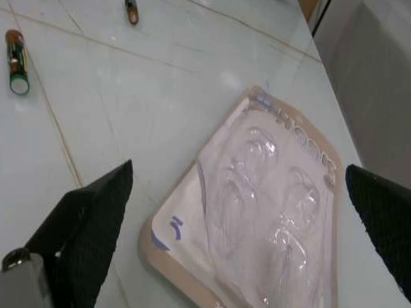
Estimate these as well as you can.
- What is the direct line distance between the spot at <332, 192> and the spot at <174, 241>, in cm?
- 13.6 cm
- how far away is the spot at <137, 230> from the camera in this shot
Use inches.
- 5.1 in
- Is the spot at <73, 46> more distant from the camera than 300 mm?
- No
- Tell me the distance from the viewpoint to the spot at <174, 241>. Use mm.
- 126 mm
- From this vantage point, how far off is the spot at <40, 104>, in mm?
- 154 mm
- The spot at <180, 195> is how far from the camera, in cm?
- 14.4 cm
